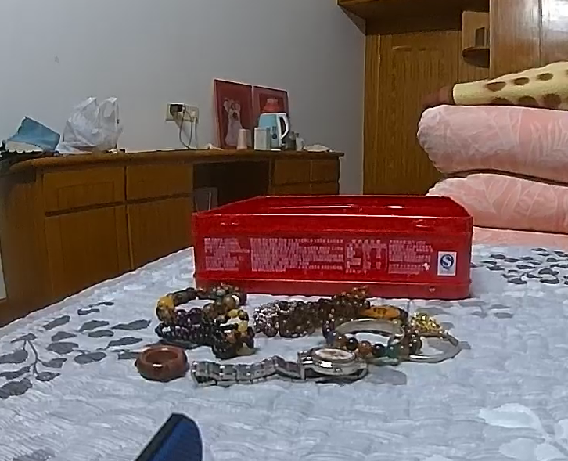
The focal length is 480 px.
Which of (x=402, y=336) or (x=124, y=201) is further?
(x=124, y=201)

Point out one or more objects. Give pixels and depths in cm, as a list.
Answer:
- red tin [332,250]: 39.4 cm

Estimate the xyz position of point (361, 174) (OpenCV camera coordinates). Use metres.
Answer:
(0.703, -0.526, 4.417)

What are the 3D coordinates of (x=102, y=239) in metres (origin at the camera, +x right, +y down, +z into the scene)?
(-0.704, 0.017, 1.759)

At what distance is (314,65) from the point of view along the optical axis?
366.3 centimetres

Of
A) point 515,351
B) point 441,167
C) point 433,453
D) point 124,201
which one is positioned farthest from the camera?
point 124,201

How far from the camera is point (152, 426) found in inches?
7.77

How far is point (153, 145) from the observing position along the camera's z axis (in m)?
2.499

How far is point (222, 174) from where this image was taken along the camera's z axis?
2.516 m

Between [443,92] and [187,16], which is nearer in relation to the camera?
[443,92]

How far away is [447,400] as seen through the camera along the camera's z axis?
0.679ft

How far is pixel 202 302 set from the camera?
396 mm

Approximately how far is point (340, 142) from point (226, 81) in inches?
57.78

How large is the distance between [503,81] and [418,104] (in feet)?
10.037

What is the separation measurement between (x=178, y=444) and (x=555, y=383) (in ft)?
0.650

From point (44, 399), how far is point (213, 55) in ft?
9.288

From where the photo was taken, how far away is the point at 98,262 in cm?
175.3

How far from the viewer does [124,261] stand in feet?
6.078
